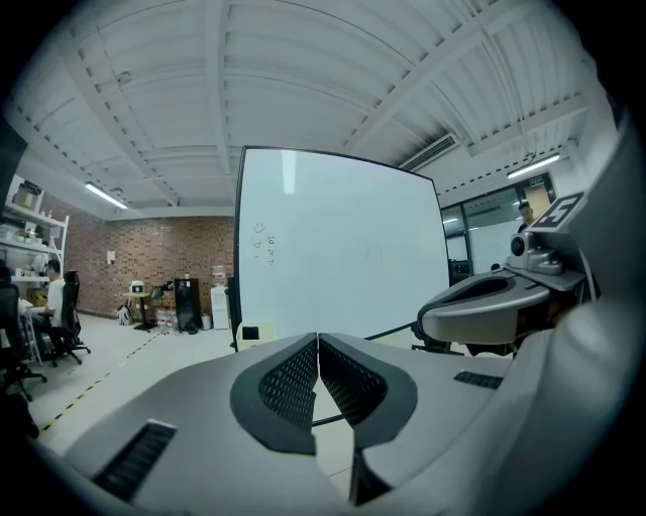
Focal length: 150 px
Question: How much extra distance from the camera does the spot at pixel x=317, y=127 have compared with the spot at pixel x=337, y=298, in metres?
Answer: ~1.078 meters

Question: Say the depth of the spot at pixel x=417, y=305. (in metres)
Answer: ~0.717 meters

Question: Distance between the spot at pixel x=432, y=166 and the spot at pixel x=317, y=127 please
(in metres)
Answer: ~2.147 meters

Question: What's the range from the camera to the spot at pixel x=385, y=172, in metres?
Answer: ~0.754 meters

Question: What distance is the spot at pixel x=432, y=166 from the camera at, in metres?
Answer: ~2.182 meters

Question: Find the real distance, not the image one, between the spot at pixel x=337, y=298 and the spot at pixel x=385, y=172. (in metres)
Answer: ~0.720 meters

Question: How far does the spot at pixel x=233, y=155 lie from the point of view of this shot, in metres?
Answer: ~1.964 meters

Question: what's the real distance the spot at pixel x=417, y=305 to the spot at pixel x=233, y=155
(in metres)
Answer: ~2.938 meters

